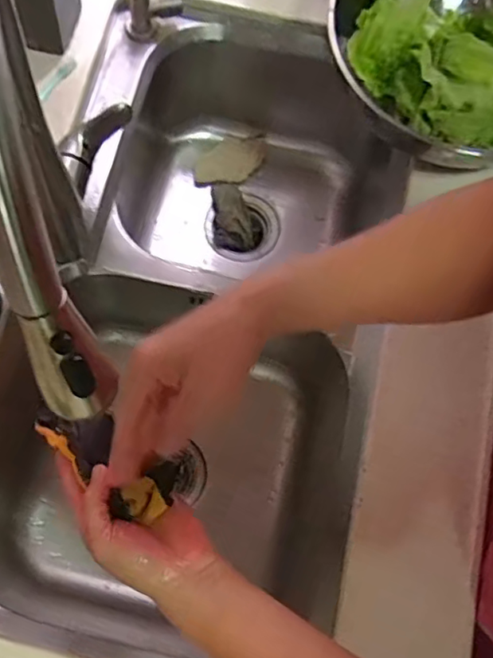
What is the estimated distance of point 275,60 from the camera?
0.798 meters

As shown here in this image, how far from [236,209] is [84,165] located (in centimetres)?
32.7

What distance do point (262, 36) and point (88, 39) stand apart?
21.9cm

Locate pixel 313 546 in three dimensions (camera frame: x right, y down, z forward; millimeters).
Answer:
(76, 257, 675)

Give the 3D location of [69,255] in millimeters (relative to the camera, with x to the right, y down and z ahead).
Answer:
(-197, -80, 623)

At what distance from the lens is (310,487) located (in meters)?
0.701

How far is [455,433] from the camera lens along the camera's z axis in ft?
2.022

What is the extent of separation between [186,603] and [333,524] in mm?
324

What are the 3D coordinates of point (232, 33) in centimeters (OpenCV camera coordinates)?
(-2.3, -37.3, 76.7)

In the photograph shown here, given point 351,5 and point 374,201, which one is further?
point 374,201

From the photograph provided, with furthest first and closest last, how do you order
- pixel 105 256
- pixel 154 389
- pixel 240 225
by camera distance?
pixel 240 225 > pixel 105 256 > pixel 154 389

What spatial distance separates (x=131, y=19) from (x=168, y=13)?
0.161 ft

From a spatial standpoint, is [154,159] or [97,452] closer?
[97,452]

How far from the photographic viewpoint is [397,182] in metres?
0.884

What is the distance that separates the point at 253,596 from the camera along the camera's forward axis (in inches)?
16.19

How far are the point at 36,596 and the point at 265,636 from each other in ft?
1.077

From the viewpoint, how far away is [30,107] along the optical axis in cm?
43.8

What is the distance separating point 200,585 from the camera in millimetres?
409

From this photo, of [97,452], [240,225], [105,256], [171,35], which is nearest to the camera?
[97,452]

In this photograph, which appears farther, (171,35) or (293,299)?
(171,35)

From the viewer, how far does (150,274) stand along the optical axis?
25.66 inches

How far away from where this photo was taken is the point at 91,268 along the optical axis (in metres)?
0.654

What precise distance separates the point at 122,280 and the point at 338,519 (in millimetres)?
382
